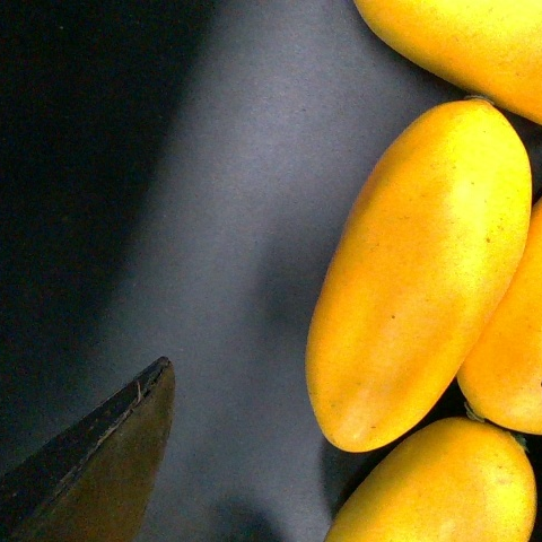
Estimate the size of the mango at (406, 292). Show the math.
Physical size ≈ 11.1 cm
Edges: (332, 442), (498, 110)
Size in pixels = √((498 − 332)² + (442 − 110)²) = 371 px
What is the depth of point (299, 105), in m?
0.17
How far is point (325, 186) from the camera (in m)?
0.17
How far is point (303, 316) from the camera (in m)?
0.18
